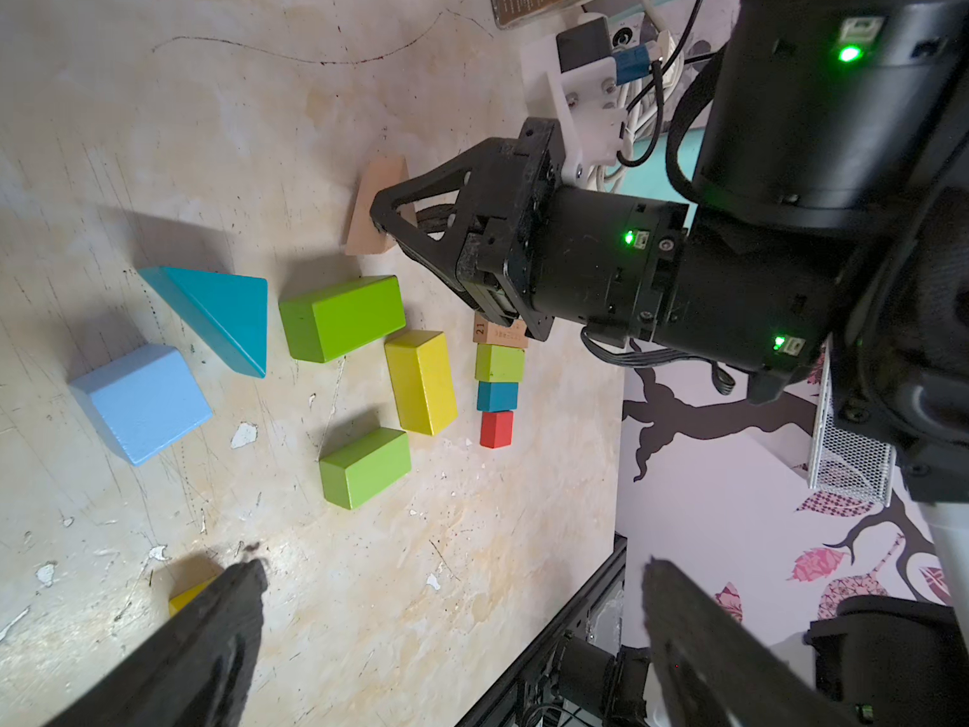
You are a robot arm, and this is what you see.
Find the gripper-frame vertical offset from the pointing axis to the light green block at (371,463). 8.0 cm down
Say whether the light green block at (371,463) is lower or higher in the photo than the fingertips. Higher
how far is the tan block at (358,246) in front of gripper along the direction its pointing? 18.5 cm
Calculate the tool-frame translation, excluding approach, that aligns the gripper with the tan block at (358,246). 5.0 cm left, 2.4 cm up
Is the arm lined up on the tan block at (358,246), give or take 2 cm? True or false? False
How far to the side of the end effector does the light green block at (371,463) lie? 4.2 cm left
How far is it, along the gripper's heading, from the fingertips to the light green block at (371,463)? 12.9 cm
